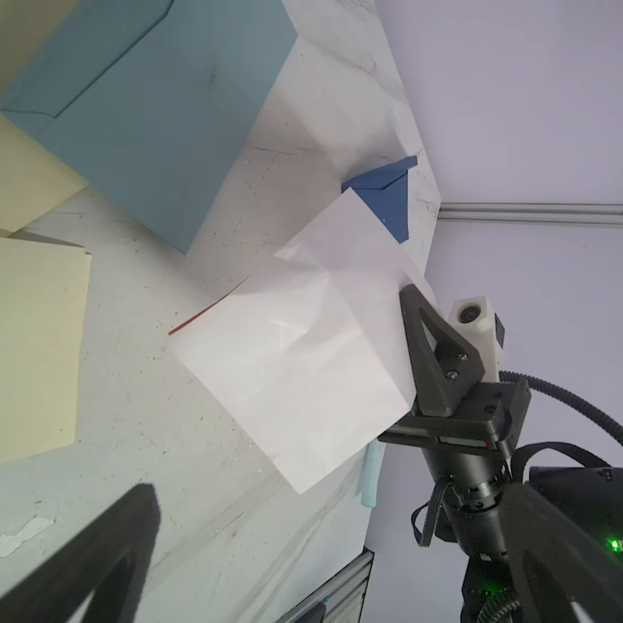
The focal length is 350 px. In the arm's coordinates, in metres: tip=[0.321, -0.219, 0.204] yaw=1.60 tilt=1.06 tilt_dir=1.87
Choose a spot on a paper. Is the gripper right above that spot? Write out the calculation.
Paper: at (296, 349)
Going straight down, the gripper lands at: (35, 367)
Gap right in the image ≈ 0.076 m
Gap up in the image ≈ 0.006 m
Image right, in the arm's axes = (cos(yaw), sin(yaw)) = (cos(1.60), sin(1.60)) = (-0.029, 1.000)
Image up, in the arm's axes = (-sin(yaw), cos(yaw)) = (-1.000, -0.029)
Move = gap right × image right + gap up × image up = 0.076 × (-0.029, 1.000) + 0.006 × (-1.000, -0.029) = (-0.008, 0.076) m
New position = tip + move = (0.321, -0.219) + (-0.008, 0.076) = (0.313, -0.143) m
Length of the move = √((-0.008)² + 0.076²) = 0.076 m
Lined up (within 0.02 m)? 0.076 ≥ 0.02, so no
